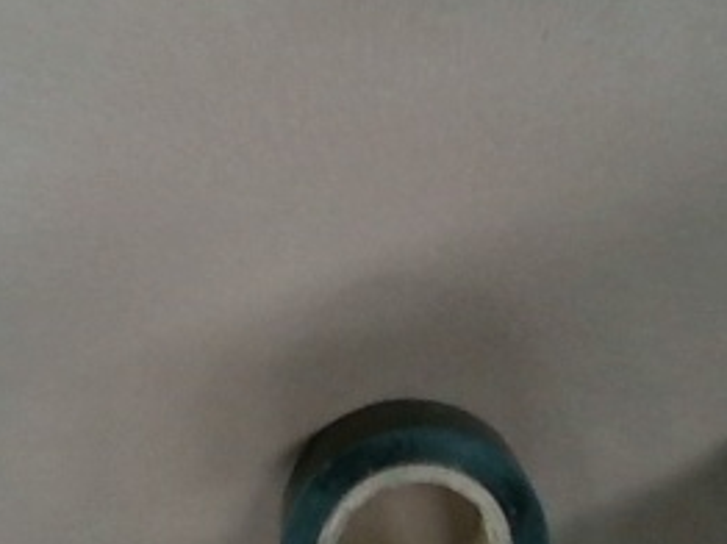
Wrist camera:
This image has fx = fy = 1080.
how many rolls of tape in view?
Just one
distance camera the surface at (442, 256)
Around 20.7 centimetres.
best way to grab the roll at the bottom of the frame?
Pinch the ring wall, one finger in the hole
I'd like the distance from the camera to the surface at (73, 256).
Estimated at 20.2 centimetres.
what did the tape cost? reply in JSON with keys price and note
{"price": null, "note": "can't tell the price from a photo"}
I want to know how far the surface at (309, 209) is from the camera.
About 20.3 centimetres from the camera.
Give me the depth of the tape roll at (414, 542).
The camera is 21.7 centimetres from the tape roll at (414, 542).
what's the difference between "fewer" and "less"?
"Fewer" is generally for things you can count, while "less" is for amounts you can't.
